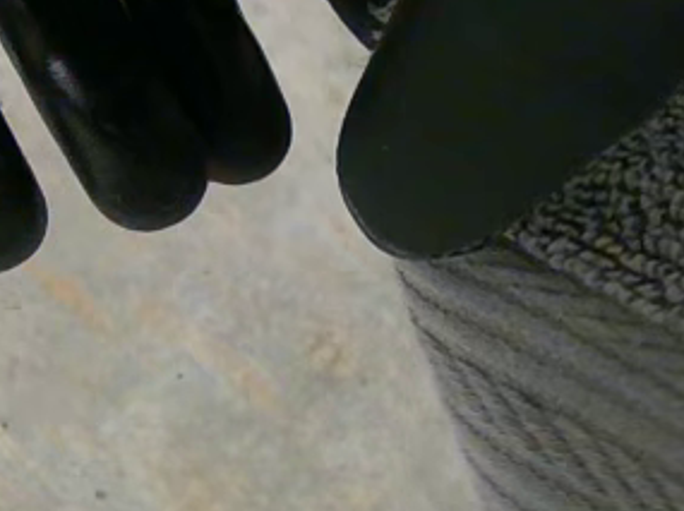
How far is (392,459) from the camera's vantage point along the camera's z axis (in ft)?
2.336

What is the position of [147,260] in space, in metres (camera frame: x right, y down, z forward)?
(-0.151, 0.004, 0.722)

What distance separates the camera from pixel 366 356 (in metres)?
0.718

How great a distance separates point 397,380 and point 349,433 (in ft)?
0.176

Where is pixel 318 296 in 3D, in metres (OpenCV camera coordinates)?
(-0.019, 0.031, 0.721)

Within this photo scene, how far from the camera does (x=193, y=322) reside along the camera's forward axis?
2.358ft

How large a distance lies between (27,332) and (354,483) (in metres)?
0.276

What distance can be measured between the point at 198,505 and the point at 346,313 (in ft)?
0.604

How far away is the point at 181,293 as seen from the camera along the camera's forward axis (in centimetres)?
72.0

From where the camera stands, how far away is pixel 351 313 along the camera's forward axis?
0.720m

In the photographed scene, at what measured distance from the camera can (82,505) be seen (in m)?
0.709

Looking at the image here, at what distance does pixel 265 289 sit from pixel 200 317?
0.179 ft

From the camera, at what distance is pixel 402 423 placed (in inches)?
28.10

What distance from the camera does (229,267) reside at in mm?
722

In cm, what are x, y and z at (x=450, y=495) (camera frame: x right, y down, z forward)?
(7.9, 17.8, 71.1)

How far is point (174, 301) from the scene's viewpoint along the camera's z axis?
720mm
